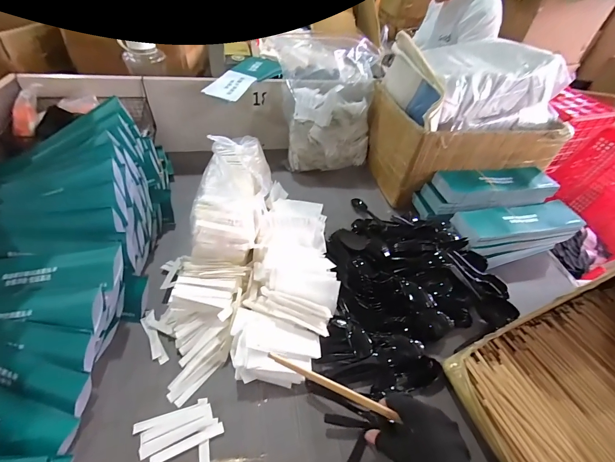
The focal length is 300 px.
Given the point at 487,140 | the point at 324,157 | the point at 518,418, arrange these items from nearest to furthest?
the point at 518,418, the point at 487,140, the point at 324,157

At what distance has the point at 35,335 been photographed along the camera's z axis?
424 millimetres

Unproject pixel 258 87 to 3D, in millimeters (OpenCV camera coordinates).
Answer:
(-130, -375, 790)

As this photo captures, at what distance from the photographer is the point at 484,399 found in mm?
423

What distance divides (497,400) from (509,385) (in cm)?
3.1

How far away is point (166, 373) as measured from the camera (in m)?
0.454

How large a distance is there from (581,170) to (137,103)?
6.595ft

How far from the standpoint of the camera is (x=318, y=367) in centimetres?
48.0

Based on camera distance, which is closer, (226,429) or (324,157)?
(226,429)

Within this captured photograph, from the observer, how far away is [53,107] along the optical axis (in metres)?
0.656

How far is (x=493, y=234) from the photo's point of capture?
24.21 inches

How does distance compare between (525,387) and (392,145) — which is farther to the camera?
(392,145)

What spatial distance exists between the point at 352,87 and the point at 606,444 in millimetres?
826

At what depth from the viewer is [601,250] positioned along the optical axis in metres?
1.362

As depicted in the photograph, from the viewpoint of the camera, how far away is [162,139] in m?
0.838

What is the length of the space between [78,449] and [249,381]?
222 millimetres

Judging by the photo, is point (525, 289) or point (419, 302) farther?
point (525, 289)

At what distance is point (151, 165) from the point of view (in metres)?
0.622

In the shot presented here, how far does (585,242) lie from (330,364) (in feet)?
4.753

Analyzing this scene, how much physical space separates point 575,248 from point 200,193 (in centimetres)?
157.6

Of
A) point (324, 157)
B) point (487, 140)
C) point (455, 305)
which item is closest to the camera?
point (455, 305)

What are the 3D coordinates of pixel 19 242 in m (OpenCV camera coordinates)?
(-0.480, 0.018, 0.502)

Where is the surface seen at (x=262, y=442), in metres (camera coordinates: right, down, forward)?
(-0.061, 0.285, 0.406)
